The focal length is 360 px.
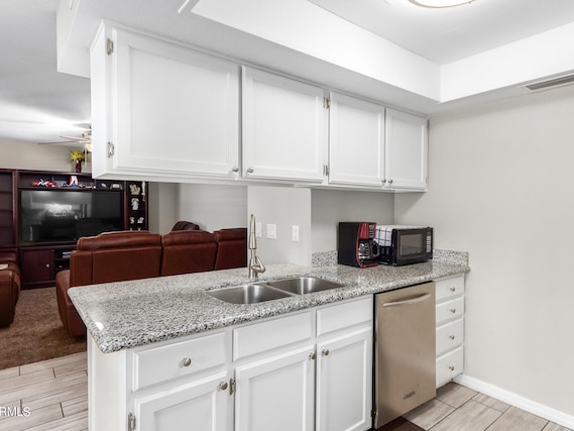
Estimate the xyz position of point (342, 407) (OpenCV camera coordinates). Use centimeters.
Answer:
(29, 100, 188)

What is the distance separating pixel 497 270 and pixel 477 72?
137 cm

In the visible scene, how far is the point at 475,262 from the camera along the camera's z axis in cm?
271

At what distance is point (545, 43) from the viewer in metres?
2.11

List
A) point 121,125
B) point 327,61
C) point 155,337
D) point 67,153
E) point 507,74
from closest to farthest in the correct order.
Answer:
point 155,337 < point 121,125 < point 327,61 < point 507,74 < point 67,153

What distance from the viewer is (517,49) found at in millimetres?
2223

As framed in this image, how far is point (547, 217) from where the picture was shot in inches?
92.3

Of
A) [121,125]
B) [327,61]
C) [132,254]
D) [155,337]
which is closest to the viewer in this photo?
[155,337]

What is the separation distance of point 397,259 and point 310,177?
36.9 inches

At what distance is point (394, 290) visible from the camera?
2.13 metres

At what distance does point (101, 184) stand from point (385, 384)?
21.4 ft

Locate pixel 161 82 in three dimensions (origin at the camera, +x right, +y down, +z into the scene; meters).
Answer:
(-0.58, -0.62, 1.65)

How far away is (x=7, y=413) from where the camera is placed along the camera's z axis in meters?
2.34

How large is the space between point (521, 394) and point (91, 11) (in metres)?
3.28

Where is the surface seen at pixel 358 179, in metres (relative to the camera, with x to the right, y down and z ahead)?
(0.49, -0.25, 2.45)

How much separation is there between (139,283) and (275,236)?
1.09 meters

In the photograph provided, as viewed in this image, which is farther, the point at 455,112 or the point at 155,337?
the point at 455,112

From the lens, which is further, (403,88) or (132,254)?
(132,254)

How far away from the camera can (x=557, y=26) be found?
2053 mm

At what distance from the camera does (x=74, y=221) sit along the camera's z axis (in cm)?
655

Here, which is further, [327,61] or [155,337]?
[327,61]

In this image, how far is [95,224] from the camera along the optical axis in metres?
6.75

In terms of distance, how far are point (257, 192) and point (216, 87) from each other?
1247 mm
